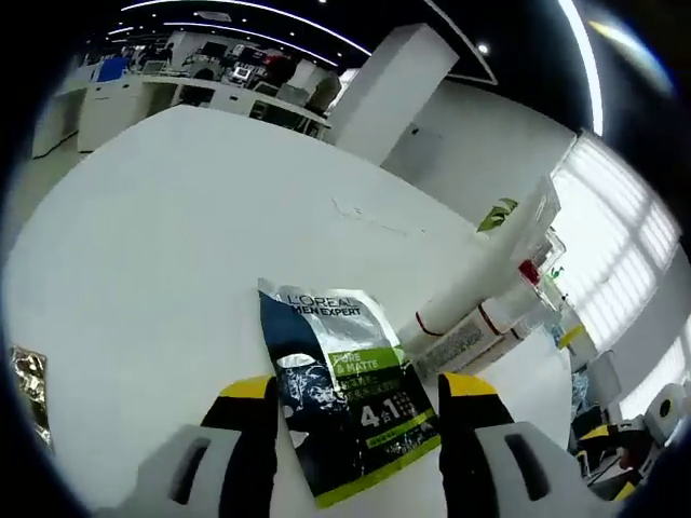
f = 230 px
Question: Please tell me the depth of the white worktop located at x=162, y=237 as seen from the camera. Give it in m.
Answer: 0.139 m

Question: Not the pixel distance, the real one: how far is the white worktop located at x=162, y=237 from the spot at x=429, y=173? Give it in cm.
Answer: 314.8 cm

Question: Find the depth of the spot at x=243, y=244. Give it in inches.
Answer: 7.5 in

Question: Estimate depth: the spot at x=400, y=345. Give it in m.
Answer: 0.188 m

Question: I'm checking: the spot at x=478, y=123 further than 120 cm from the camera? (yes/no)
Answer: Yes

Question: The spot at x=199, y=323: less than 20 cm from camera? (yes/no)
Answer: Yes

